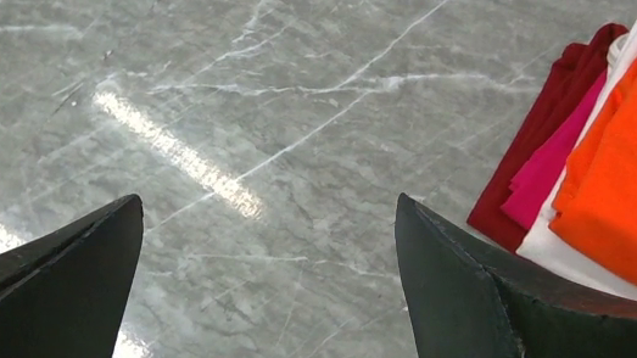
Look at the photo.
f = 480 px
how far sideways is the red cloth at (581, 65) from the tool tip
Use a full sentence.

The left-right offset of the red cloth at (581, 65) with respect to the end effector is 24.9 cm to the right.

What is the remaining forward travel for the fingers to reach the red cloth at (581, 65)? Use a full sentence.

Projected onto the approach axis, the distance from the fingertips to the red cloth at (581, 65) comes to 22.4 cm.

